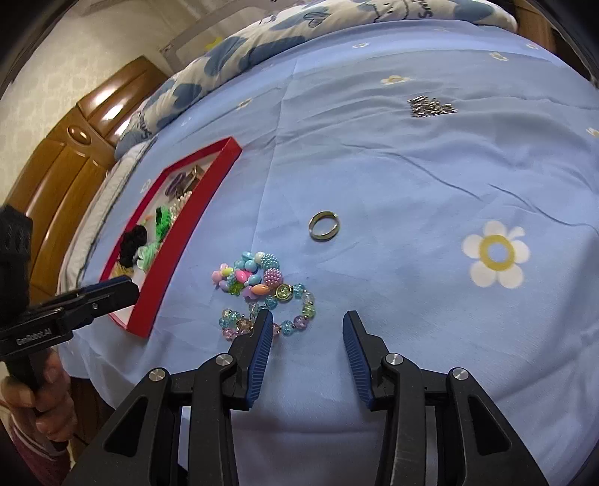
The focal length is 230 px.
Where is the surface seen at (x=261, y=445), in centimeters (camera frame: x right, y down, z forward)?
(-2.5, 11.1, 10.1)

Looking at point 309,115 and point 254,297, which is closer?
point 254,297

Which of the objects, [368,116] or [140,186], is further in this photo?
[140,186]

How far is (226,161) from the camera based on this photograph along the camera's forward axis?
28.0 cm

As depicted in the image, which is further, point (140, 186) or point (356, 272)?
point (140, 186)

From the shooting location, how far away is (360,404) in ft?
0.312

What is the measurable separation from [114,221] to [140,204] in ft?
0.911

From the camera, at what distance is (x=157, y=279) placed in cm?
20.3

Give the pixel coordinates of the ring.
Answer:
(324, 225)

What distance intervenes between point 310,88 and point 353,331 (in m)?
0.390

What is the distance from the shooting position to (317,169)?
0.682 ft

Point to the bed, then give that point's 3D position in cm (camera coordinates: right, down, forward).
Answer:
[412,168], at (8.6, -7.0, 16.1)

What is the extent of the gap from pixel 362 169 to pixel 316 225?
6.6 cm

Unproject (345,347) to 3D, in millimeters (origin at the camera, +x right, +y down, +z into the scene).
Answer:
(22, 50, 118)

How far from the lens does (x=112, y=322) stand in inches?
9.38

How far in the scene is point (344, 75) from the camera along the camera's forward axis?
1.000 ft

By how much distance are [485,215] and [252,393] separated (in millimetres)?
163

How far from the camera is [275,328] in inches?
5.55

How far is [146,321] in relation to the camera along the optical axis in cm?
18.9

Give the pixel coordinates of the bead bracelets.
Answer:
(262, 295)
